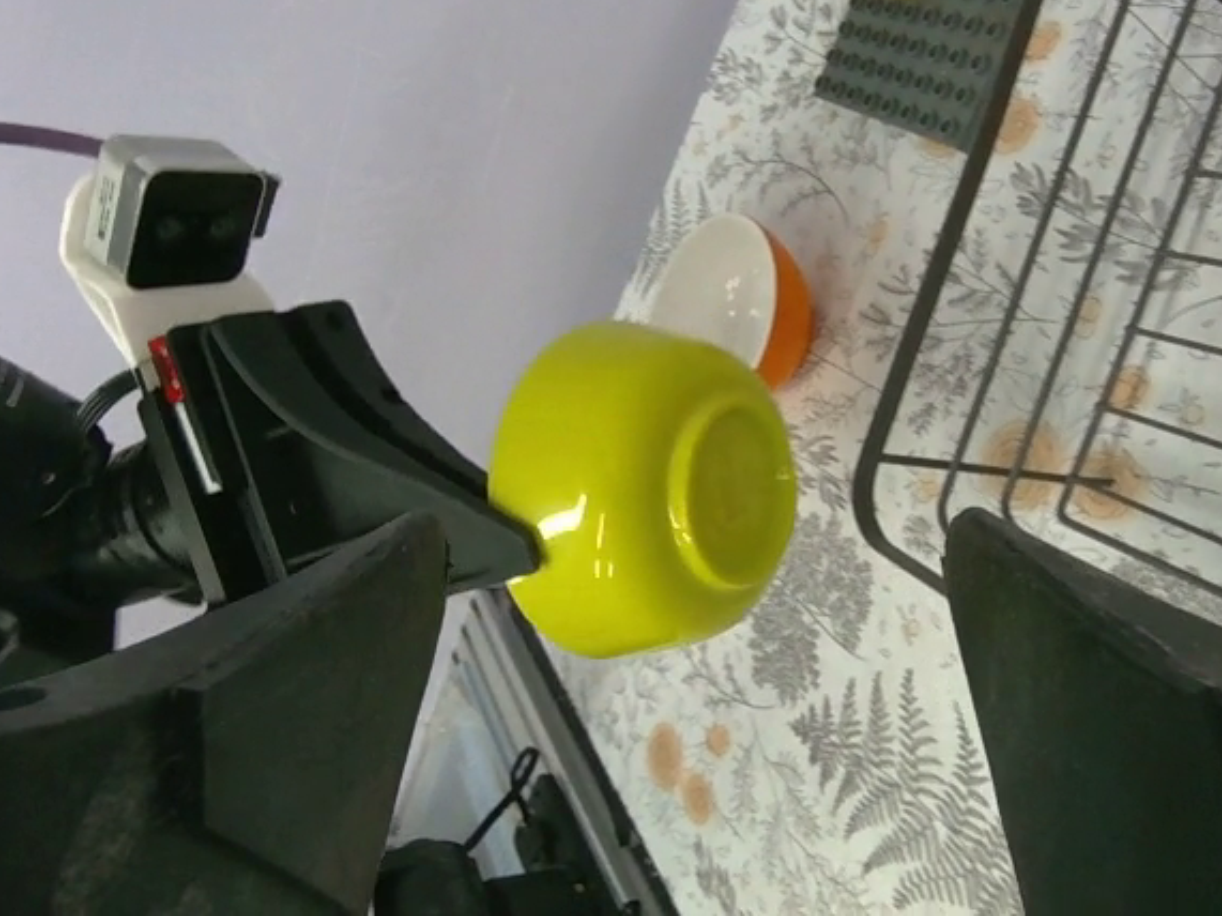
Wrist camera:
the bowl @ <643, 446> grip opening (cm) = 9
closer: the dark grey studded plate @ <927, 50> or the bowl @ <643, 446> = bowl
